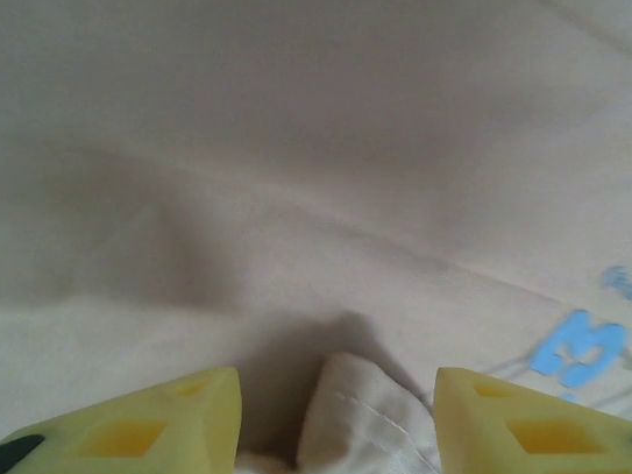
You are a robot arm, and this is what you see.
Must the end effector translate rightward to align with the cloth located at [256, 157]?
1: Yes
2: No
2
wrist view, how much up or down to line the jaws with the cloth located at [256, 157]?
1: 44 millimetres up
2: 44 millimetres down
1
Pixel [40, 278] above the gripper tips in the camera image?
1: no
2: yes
2
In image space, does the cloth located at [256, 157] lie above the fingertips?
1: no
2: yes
2
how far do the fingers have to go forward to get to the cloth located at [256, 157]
19 millimetres
